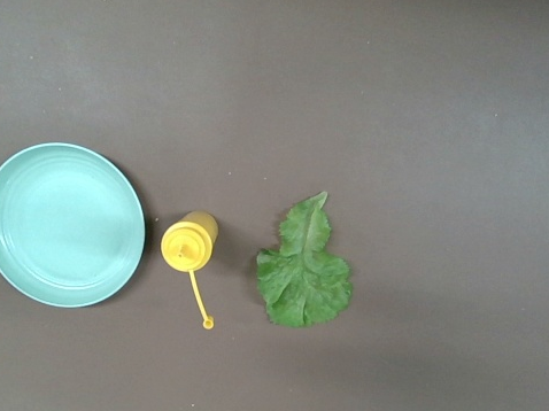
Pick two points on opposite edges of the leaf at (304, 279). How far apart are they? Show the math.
True span ≈ 13.9 cm
Edge pixels: (286, 219), (317, 323)
Apparent span = √((317 - 286)² + (323 - 219)²) = 109 px
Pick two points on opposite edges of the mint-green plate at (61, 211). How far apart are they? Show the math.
True span ≈ 19.7 cm
Edge pixels: (63, 144), (63, 305)
Apparent span = 305 - 144 = 161 px
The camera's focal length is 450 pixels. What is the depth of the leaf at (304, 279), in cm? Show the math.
Depth = focal length × true span / apparent span = 450 × 13.9 / 109 = 57.4 cm
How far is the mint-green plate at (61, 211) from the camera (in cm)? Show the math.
Depth = focal length × true span / apparent span = 450 × 19.7 / 161 = 55.1 cm
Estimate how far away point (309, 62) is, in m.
0.506
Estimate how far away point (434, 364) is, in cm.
58.2
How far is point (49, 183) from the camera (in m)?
0.537
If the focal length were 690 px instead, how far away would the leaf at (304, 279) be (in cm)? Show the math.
Depth = focal length × true span / apparent span = 690 × 13.9 / 109 = 88.0 cm
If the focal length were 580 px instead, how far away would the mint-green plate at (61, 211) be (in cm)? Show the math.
Depth = focal length × true span / apparent span = 580 × 19.7 / 161 = 71.0 cm
